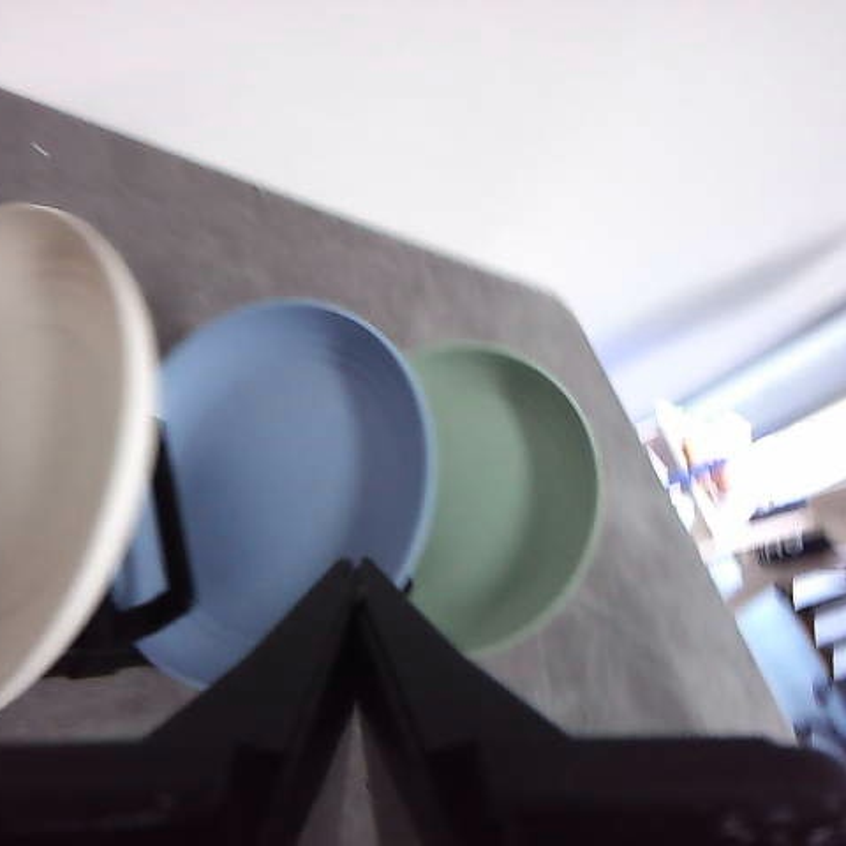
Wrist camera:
(1) matte light-blue plate visible?
Solution: yep
